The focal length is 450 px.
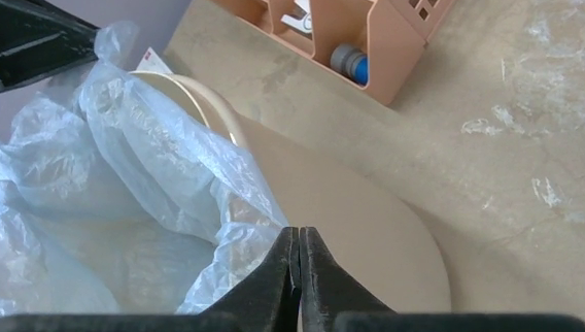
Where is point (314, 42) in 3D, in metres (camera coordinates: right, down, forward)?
(0.022, -0.120, 0.445)

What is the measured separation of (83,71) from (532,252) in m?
0.345

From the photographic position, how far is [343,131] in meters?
0.459

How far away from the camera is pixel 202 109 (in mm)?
213

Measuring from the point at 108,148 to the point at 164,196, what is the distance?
4.2 cm

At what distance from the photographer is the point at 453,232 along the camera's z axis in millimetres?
356

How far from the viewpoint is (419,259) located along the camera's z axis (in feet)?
1.073

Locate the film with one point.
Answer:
(95,191)

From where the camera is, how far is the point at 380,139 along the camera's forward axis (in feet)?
1.398

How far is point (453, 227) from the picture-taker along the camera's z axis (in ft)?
1.172

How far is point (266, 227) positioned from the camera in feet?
0.548

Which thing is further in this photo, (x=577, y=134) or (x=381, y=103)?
(x=381, y=103)

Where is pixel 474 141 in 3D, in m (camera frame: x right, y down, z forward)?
(0.150, -0.020, 0.365)

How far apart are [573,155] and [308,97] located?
273 millimetres

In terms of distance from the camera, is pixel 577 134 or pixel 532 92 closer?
pixel 577 134

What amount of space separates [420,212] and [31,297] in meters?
0.289

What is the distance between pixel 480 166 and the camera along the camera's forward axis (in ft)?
1.168
